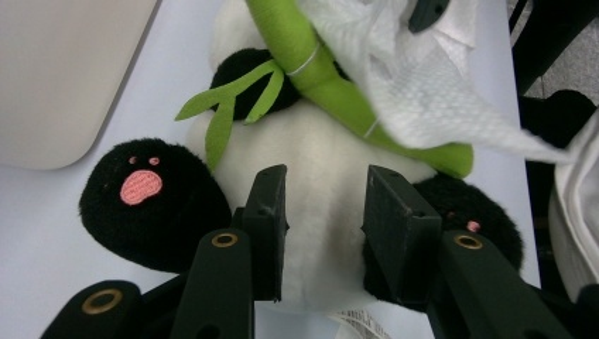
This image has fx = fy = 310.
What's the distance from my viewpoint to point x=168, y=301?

0.065m

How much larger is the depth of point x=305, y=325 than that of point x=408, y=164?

0.063m

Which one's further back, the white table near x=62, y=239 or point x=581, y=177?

Point x=581, y=177

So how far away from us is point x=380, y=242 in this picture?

0.090m

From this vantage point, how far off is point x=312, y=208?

0.131m

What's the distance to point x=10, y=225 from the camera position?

0.228m

